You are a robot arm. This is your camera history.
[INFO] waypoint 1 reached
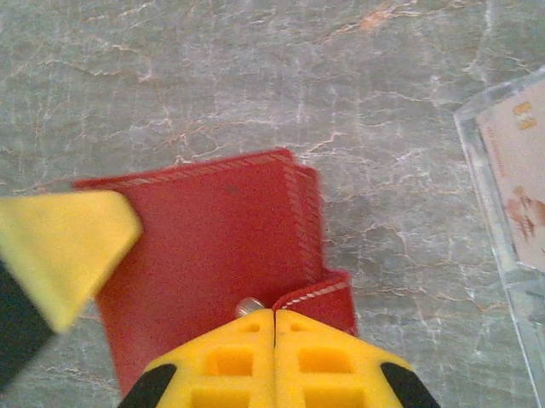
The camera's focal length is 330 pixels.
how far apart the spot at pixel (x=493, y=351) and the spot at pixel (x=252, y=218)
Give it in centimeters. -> 15.9cm
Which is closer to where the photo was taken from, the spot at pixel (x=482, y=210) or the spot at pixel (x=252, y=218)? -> The spot at pixel (x=252, y=218) is the nearer one.
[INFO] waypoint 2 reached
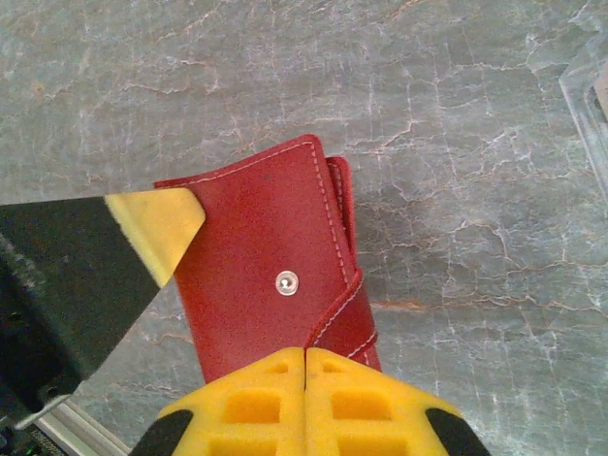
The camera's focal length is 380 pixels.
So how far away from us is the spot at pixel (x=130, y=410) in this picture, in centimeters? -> 30.8cm or so.
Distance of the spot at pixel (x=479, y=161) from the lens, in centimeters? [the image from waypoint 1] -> It's about 18.2cm away.
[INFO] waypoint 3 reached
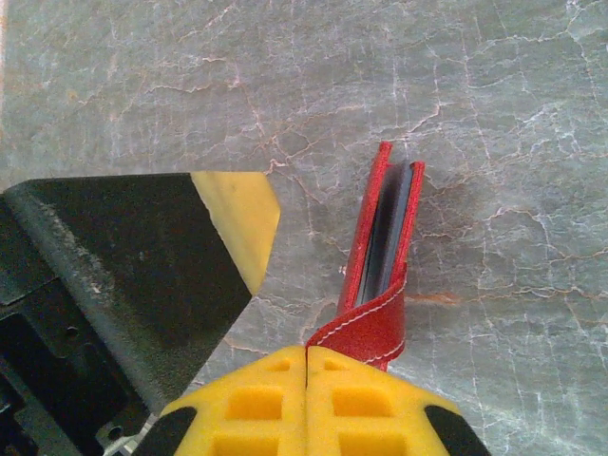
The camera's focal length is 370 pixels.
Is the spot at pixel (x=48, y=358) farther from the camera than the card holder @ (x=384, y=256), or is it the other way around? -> I'd go with the card holder @ (x=384, y=256).
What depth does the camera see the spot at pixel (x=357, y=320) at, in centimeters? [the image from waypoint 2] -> Close to 13.0cm.
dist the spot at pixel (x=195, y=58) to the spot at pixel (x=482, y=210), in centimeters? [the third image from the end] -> roughly 20.4cm
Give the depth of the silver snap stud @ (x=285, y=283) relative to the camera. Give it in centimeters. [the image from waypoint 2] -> I'd estimate 14.5cm.
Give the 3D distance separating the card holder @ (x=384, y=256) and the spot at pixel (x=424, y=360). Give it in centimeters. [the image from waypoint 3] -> Close to 5.9cm.
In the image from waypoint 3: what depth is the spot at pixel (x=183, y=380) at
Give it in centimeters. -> 8.8cm or so.
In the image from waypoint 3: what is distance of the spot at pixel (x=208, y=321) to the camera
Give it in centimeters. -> About 9.2cm.
